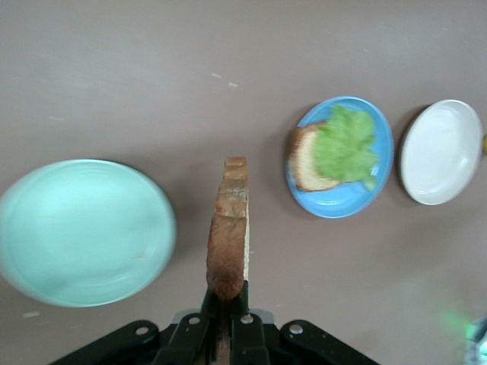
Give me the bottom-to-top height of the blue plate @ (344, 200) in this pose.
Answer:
~2.0 centimeters
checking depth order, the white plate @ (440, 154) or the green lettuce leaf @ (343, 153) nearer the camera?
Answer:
the green lettuce leaf
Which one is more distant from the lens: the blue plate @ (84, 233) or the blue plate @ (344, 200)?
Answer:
the blue plate @ (344, 200)
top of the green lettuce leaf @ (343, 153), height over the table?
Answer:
~3.1 centimeters
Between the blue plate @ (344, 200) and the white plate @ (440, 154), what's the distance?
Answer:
~24.2 centimeters
